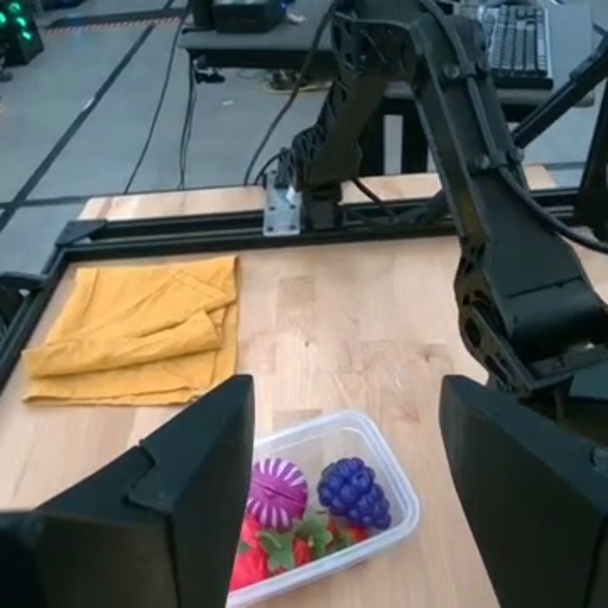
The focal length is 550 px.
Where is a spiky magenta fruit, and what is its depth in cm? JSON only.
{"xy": [276, 504], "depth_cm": 42.5}
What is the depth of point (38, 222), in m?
2.625
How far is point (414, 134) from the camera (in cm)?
107.0
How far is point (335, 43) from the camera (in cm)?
44.6
